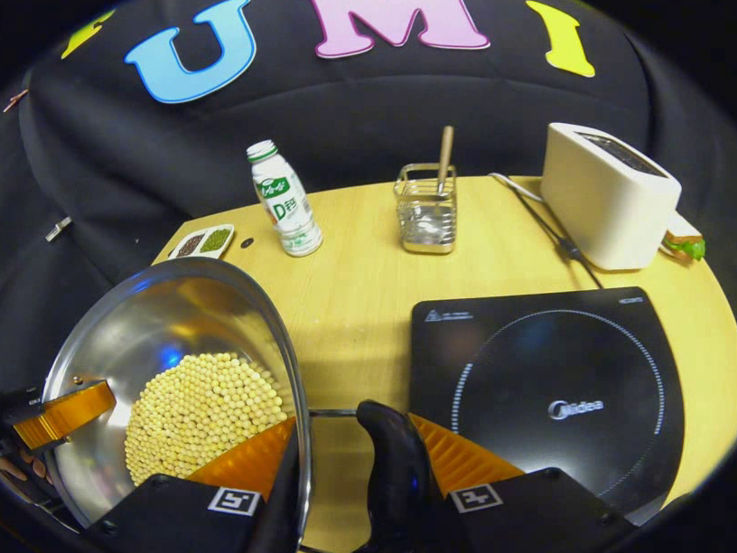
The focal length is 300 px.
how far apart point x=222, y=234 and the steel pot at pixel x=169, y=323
about 15.2 inches

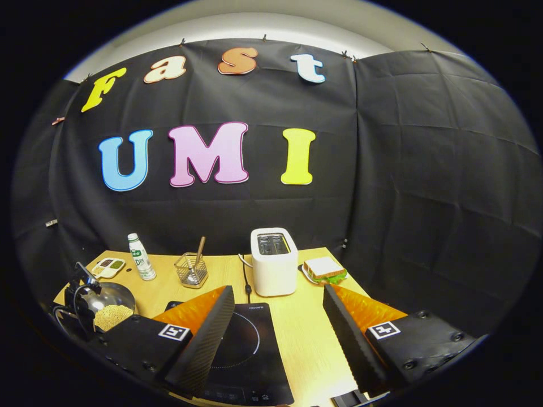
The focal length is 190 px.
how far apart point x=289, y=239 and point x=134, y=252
about 21.4 inches

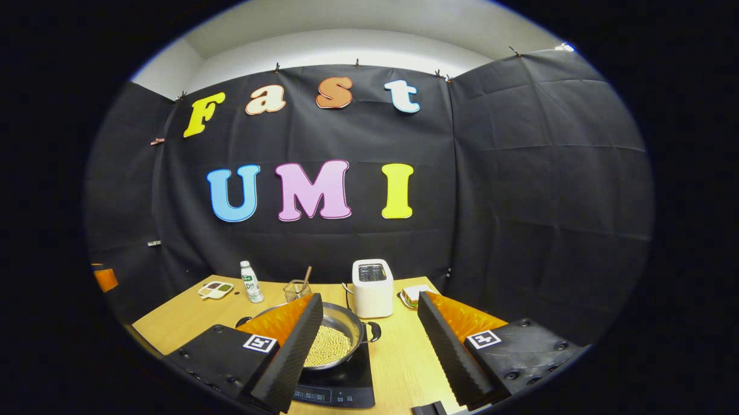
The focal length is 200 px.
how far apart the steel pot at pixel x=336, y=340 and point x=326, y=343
about 1.1 inches

